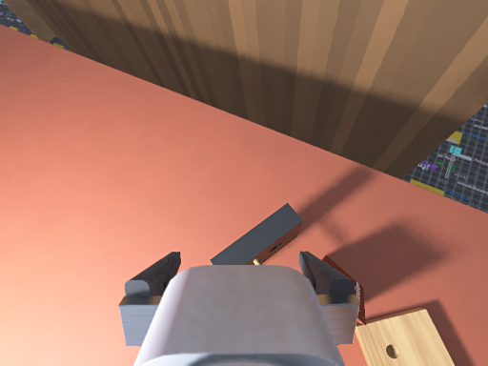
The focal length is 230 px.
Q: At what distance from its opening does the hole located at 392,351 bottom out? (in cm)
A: 1.0 cm
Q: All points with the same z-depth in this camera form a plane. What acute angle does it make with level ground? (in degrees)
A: 26 deg
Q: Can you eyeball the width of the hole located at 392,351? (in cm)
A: 1.1 cm
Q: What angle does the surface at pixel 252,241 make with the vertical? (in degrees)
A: 90 deg
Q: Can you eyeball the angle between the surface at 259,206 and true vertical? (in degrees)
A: 90 deg
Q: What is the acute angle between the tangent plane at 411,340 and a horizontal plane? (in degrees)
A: 0 deg
